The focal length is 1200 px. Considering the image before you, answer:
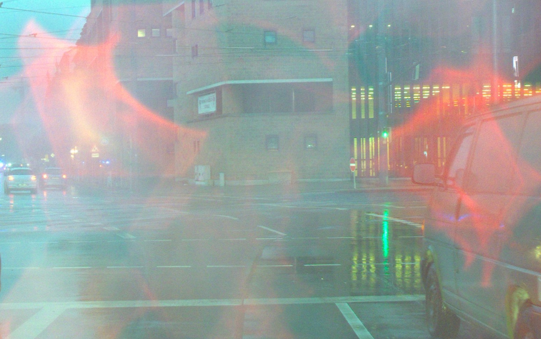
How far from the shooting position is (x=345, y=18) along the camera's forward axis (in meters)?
75.0

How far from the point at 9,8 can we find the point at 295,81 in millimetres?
56411

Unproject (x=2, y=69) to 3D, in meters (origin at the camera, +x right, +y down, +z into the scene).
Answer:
(-4.32, -1.60, 19.25)

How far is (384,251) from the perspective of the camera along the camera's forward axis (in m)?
6.22

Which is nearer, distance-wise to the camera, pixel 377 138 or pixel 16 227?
pixel 16 227

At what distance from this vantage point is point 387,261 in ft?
20.8

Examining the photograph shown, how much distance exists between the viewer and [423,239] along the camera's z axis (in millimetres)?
6300

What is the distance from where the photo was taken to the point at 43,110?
19.4 m

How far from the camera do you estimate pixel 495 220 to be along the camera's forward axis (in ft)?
24.8

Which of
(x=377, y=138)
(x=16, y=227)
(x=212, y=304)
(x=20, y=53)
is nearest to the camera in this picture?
(x=16, y=227)

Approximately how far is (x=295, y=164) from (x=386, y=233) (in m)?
69.0

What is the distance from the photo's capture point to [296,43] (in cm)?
7520

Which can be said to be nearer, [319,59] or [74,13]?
[74,13]

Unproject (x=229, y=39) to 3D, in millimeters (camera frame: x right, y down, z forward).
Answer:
(-2626, -8166, 76019)

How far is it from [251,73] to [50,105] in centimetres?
5596

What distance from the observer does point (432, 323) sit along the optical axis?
20.0ft

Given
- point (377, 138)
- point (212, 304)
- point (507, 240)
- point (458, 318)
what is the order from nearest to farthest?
1. point (458, 318)
2. point (507, 240)
3. point (212, 304)
4. point (377, 138)

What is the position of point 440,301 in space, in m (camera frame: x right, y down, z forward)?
(0.87, 0.67, 6.17)

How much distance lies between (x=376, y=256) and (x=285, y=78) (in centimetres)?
6926

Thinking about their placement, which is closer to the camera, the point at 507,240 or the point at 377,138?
the point at 507,240

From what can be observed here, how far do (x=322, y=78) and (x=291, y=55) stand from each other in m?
2.38

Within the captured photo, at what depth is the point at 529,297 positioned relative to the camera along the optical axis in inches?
245

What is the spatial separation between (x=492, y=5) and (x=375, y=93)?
81.7 feet
